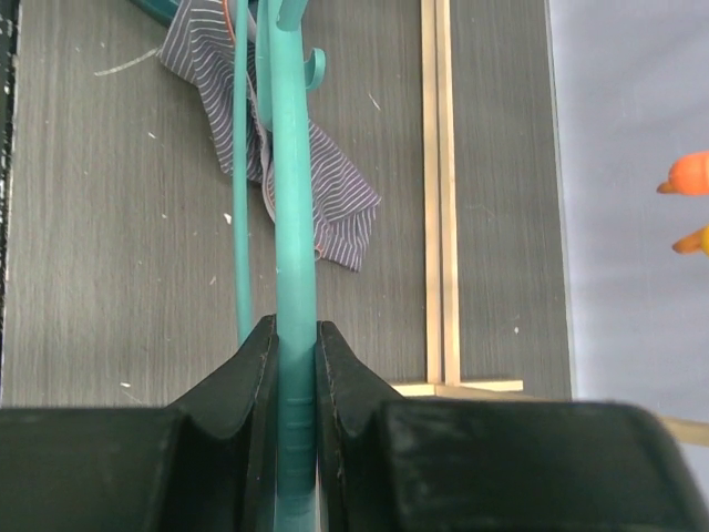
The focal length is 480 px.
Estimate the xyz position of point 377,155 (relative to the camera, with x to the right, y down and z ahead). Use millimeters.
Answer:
(26, -132, 583)

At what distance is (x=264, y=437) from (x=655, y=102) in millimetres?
761

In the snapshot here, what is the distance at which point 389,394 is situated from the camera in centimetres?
8.8

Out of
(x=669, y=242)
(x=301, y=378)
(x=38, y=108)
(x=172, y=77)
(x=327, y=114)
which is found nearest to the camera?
(x=301, y=378)

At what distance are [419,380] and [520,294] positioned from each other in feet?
0.686

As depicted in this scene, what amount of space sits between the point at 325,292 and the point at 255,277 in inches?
3.31

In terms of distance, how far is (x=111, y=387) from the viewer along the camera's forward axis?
40.1 cm

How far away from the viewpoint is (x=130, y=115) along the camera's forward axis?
1.423 ft

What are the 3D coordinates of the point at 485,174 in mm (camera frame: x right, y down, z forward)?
(177, -125, 677)

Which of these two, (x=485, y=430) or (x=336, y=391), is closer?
(x=485, y=430)

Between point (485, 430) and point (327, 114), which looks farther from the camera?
point (327, 114)

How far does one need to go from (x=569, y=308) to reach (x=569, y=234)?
11.1 centimetres

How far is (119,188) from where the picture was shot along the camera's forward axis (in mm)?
421

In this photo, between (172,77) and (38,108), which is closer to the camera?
(38,108)

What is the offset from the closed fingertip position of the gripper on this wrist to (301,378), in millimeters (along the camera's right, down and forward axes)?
(5, 8, -30)

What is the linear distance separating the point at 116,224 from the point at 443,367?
383 mm

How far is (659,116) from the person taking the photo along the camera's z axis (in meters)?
0.670

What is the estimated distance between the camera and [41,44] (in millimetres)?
398

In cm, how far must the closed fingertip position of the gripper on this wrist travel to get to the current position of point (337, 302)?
38.5

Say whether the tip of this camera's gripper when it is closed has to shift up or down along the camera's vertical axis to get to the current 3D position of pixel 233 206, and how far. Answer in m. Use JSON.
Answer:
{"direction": "up", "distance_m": 0.080}

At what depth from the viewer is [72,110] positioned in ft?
1.335

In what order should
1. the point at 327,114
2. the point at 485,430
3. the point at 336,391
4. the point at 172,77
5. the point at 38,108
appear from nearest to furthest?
the point at 485,430 → the point at 336,391 → the point at 38,108 → the point at 172,77 → the point at 327,114

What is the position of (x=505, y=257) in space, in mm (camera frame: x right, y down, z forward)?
(205, -11, 681)

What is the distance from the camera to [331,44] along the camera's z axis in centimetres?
56.6

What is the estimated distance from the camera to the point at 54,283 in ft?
1.265

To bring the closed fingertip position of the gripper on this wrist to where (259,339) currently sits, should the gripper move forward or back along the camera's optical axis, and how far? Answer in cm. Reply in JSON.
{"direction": "back", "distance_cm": 2.8}

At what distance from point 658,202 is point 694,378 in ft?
0.741
